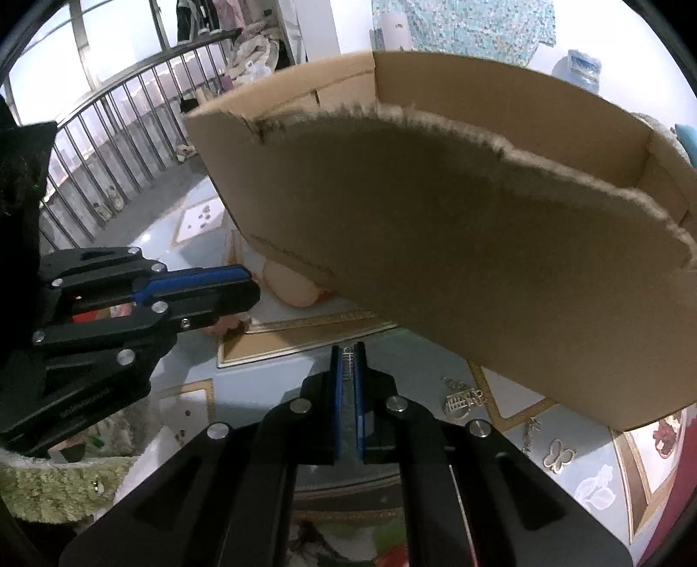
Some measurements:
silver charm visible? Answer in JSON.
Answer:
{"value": true}
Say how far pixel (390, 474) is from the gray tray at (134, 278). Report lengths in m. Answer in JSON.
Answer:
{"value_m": null}
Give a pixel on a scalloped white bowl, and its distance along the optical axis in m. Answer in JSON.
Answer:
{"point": null, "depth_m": null}
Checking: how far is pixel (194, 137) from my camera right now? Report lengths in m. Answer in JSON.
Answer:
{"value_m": 0.11}
